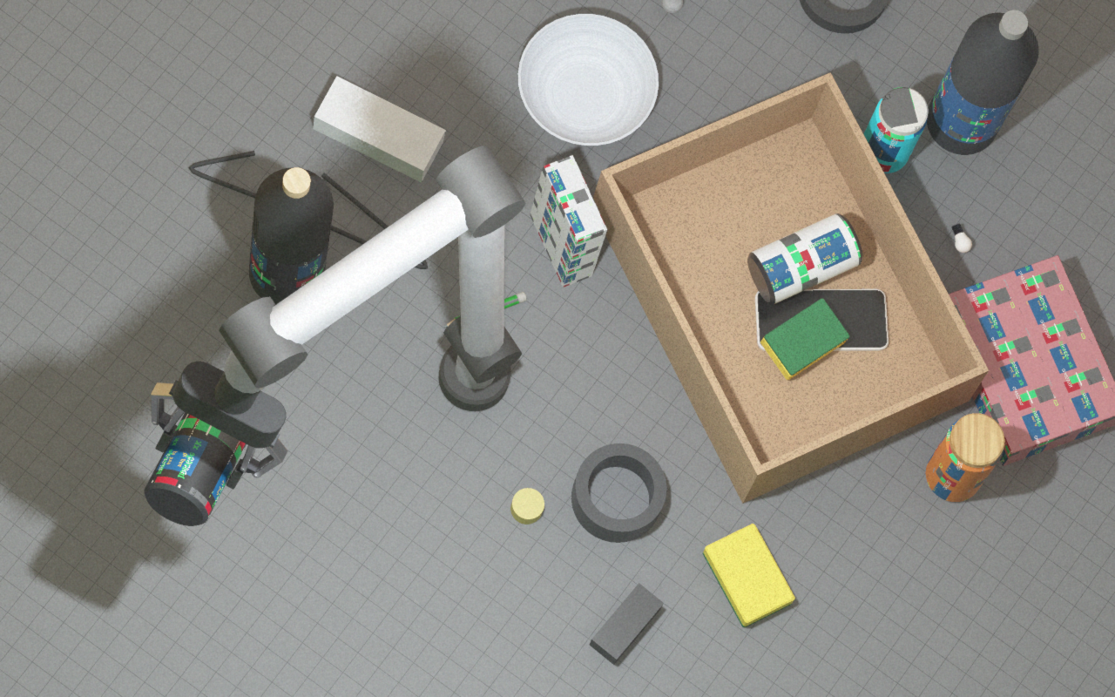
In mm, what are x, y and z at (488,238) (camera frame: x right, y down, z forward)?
(-70, -111, 4197)

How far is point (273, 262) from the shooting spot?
4.681 m

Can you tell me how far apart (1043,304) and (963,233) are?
0.445ft

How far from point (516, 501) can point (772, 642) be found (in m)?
0.334

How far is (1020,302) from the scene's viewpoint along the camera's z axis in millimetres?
4853

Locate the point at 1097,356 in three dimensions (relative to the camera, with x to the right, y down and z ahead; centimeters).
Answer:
(62.9, 1.0, 484.2)

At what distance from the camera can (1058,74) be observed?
500.5cm

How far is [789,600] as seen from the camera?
4.745m

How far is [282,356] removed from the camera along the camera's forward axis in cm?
411.2

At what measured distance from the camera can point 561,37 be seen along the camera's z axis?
4928mm

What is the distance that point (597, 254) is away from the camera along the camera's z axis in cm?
479.1

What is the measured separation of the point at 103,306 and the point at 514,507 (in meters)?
0.531

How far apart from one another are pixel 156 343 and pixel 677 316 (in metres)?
0.603

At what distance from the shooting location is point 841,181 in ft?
16.182
